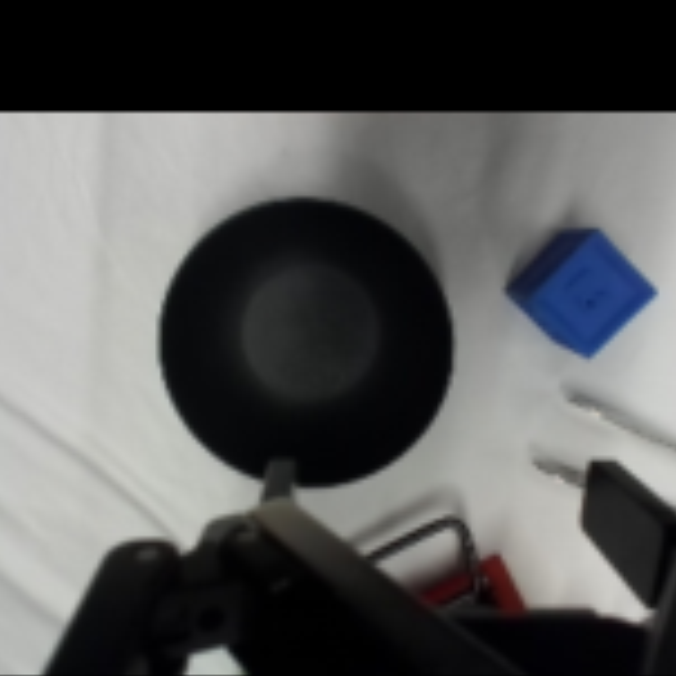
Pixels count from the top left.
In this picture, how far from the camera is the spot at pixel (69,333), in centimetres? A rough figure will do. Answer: Roughly 38 cm from the viewpoint.
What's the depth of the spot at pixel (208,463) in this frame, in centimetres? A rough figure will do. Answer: It's about 40 cm away.
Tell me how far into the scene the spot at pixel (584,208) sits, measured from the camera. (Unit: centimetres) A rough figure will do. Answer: It's roughly 38 cm from the lens.
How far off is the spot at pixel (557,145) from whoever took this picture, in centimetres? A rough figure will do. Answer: About 37 cm.
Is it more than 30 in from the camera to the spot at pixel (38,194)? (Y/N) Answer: N
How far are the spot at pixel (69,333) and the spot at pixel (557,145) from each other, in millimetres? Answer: 355 mm
